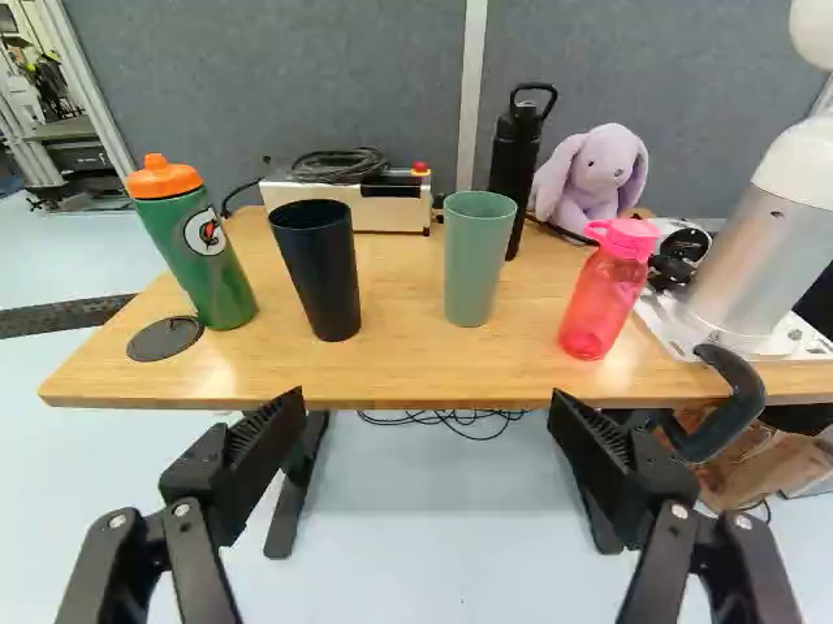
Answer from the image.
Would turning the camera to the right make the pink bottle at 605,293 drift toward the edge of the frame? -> no
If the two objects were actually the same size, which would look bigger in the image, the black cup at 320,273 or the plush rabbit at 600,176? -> the black cup
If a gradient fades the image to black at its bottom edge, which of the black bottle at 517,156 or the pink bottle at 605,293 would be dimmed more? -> the pink bottle
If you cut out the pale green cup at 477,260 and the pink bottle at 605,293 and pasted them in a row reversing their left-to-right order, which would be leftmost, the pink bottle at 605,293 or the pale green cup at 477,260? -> the pink bottle
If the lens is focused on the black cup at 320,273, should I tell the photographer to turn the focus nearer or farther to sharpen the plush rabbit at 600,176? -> farther
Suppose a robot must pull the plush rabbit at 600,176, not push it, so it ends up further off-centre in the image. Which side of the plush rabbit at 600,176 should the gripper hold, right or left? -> right
